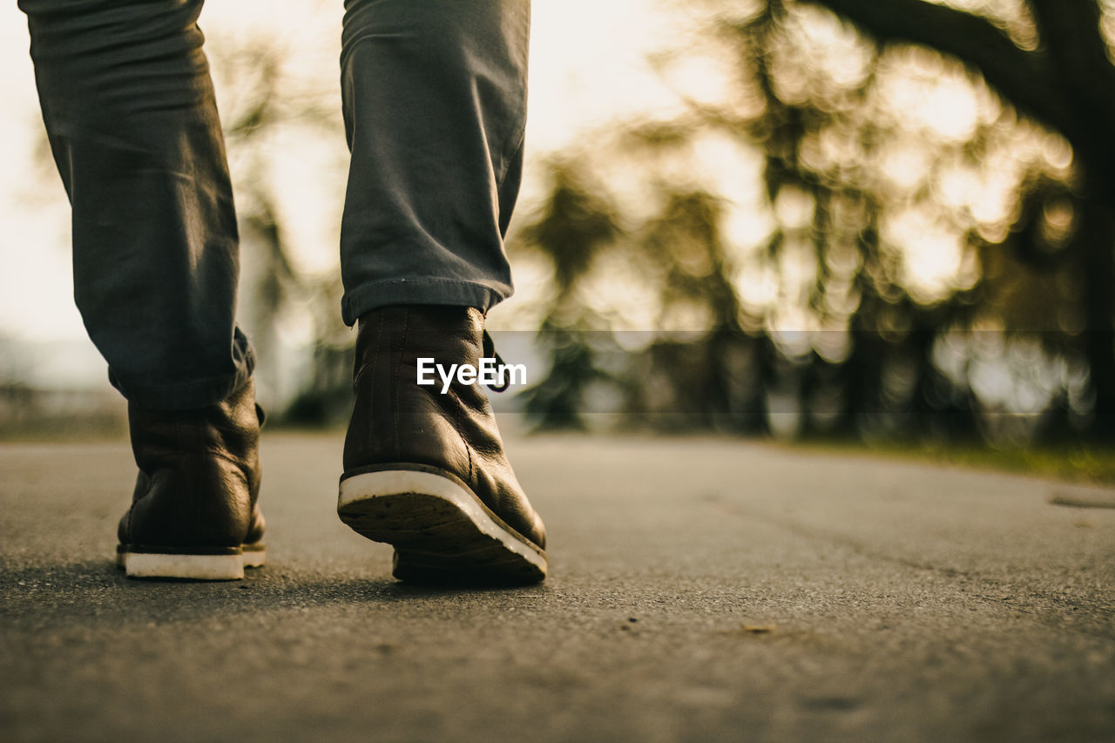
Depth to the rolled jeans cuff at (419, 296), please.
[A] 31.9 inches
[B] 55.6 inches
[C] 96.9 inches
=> A
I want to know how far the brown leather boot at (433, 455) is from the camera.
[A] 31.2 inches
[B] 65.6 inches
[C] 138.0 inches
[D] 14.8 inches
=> A
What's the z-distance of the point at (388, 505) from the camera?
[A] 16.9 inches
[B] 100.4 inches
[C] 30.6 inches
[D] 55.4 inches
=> C
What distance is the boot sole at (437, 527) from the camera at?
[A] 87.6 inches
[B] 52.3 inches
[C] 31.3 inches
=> C
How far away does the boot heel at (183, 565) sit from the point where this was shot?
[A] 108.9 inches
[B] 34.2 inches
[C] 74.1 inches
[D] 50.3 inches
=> B
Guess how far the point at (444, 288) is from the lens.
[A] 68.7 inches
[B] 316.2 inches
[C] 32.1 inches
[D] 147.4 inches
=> C
